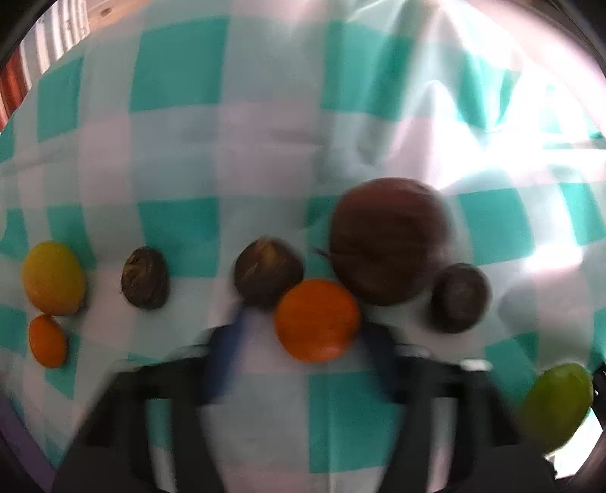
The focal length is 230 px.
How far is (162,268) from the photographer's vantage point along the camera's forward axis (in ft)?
0.398

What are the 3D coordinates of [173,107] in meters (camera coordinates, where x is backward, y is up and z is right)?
(-0.088, 0.071, -0.064)

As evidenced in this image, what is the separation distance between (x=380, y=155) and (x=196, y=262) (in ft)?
0.414

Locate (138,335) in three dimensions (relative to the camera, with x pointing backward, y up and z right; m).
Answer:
(-0.110, -0.052, -0.100)

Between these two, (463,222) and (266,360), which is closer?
(266,360)

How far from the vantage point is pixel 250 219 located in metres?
0.132

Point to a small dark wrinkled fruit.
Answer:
(266,270)

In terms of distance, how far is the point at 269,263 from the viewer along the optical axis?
111 millimetres

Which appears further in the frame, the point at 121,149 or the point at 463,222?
the point at 463,222

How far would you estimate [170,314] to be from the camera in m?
0.119

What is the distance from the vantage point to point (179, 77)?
8.0 centimetres

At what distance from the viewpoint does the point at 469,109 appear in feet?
0.321

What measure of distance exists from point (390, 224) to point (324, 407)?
88mm

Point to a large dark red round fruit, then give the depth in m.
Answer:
(390, 241), 0.084 m

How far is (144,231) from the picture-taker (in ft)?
0.396

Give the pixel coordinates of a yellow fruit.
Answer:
(53, 279)

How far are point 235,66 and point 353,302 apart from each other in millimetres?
125

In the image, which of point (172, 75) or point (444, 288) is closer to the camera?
point (172, 75)

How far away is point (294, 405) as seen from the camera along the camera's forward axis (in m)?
0.093
